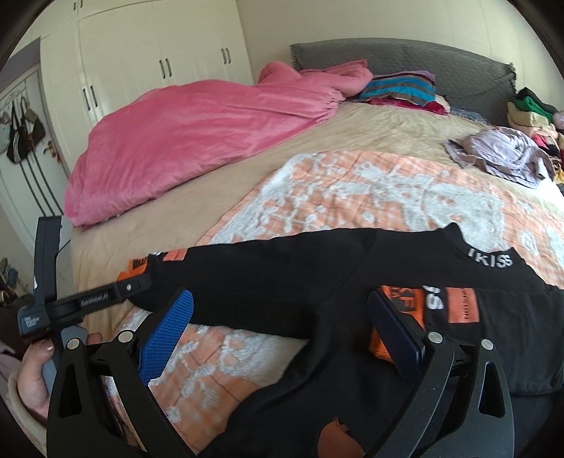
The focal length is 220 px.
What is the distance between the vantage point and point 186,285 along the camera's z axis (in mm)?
267

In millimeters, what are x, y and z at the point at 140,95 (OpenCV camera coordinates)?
(-1294, -1253, 1391)

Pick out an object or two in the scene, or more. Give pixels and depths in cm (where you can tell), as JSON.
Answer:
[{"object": "orange-and-white blanket", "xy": [370, 190], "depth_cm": 38.4}, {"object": "grey headboard", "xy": [405, 58]}]

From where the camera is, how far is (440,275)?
0.665ft

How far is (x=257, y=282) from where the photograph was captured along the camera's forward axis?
0.816 feet

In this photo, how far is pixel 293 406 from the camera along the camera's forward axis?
128 mm

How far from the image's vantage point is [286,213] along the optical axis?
36.2cm

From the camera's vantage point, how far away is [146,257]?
0.345 metres

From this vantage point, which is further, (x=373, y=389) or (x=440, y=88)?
(x=440, y=88)

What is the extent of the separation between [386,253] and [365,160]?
286mm

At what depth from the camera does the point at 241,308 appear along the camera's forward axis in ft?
0.737

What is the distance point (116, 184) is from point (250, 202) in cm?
39.2

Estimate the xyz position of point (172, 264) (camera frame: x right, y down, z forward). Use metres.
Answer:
(-0.166, 0.052, 0.304)

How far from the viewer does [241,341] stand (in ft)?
0.666

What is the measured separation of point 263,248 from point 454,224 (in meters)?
0.283

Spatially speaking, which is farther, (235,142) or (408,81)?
(408,81)

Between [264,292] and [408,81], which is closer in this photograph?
[264,292]

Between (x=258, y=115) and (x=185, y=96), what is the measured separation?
253 millimetres
